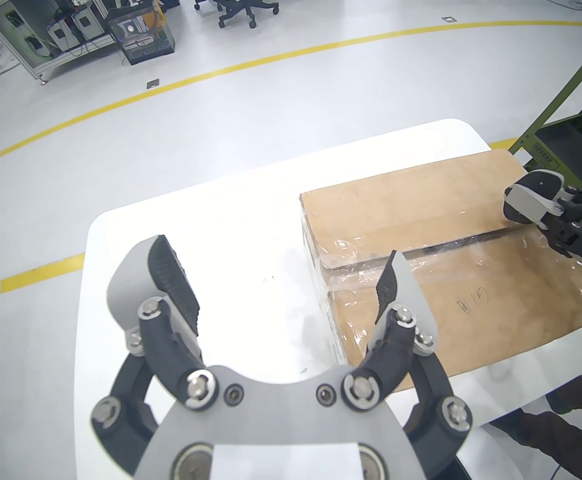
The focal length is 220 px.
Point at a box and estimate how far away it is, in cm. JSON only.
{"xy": [506, 295], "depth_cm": 21.4}
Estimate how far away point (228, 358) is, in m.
0.37
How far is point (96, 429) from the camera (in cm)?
6.0
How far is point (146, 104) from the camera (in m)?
1.66
